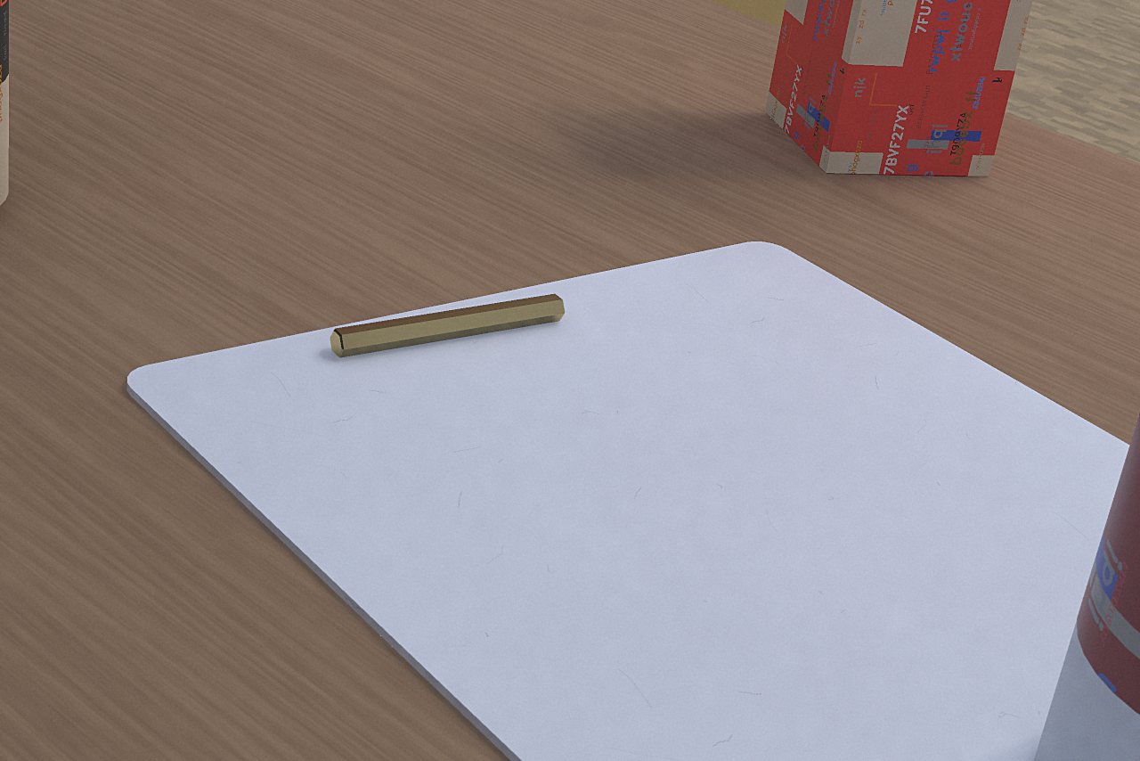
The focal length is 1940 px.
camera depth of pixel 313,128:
73.6 centimetres
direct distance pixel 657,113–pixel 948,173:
12.1 centimetres
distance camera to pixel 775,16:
168.9 centimetres
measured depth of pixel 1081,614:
41.5 centimetres
